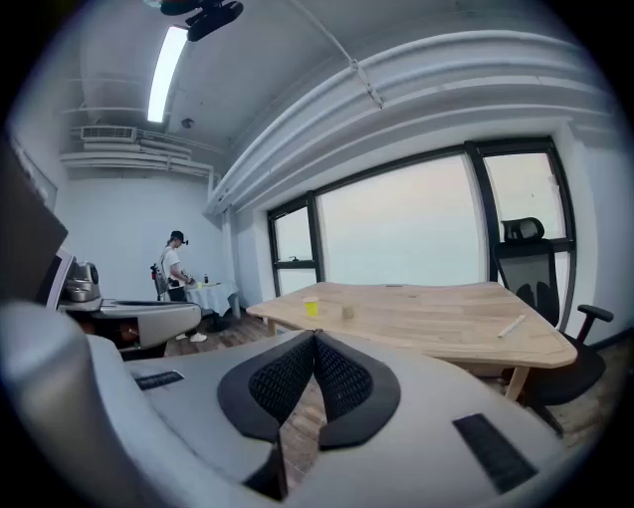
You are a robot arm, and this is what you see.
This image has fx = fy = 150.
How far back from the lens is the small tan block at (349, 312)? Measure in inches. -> 23
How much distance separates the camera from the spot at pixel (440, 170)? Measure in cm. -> 92
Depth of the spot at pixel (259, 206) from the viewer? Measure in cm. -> 198
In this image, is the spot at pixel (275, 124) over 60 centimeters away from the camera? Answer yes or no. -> Yes.
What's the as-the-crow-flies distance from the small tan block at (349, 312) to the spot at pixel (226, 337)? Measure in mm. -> 1929
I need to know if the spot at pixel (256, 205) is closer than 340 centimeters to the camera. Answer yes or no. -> Yes.
